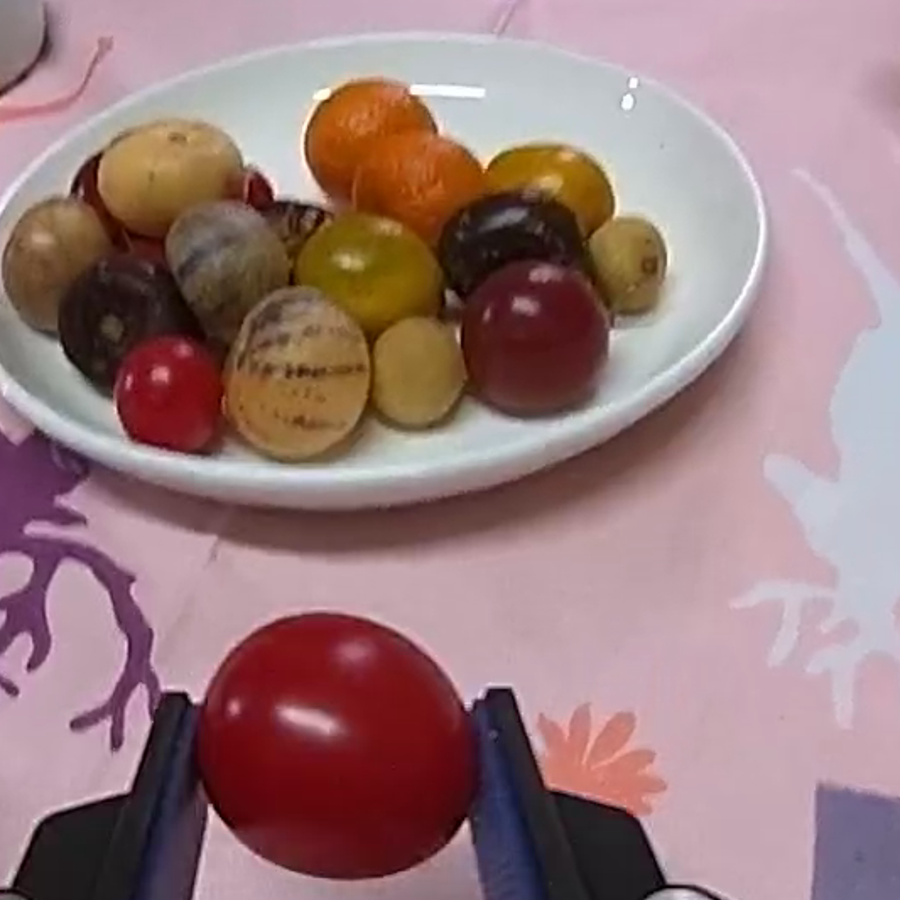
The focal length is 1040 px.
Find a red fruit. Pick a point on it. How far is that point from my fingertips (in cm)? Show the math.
Where the fingertips would meet: pixel (352, 747), depth ~ 12.9 cm
Red fruit: pixel (336, 745), depth ~ 10.6 cm
Ahead = object depth - fingertip depth = 10.6 - 12.9 = -2.3 cm
Right of the fingertips ~ -0.2 cm
Down from the fingertips ~ -0.7 cm
Distance = sqrt(ahead**2 + right**2 + down**2) = sqrt((-2.3)**2 + (-0.2)**2 + (-0.7)**2) = 2.4 cm
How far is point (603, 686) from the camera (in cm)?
22.7
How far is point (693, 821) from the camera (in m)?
0.20
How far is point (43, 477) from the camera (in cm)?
29.1
